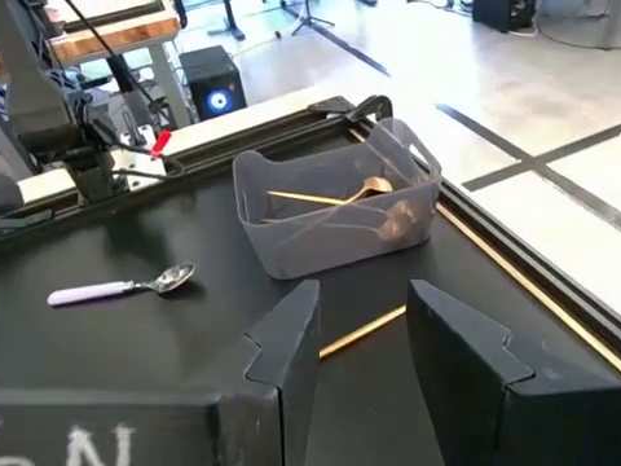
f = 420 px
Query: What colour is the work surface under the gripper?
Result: The work surface is black.
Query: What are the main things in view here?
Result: There is a see-through plastic bin holding gold-coloured utensils, a spoon with a pale purple handle, a thin gold-coloured rod between two gripper jaws, and a boxy item with a blue circle on the floor.
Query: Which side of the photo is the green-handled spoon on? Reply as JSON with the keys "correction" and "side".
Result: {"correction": "The spoon's handle is pale lilac, not green.", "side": "left"}
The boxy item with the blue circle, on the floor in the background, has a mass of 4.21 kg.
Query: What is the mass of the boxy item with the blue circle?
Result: Its mass is 4.21 kg.
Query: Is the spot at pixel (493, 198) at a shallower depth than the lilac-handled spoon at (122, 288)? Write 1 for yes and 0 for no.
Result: 0
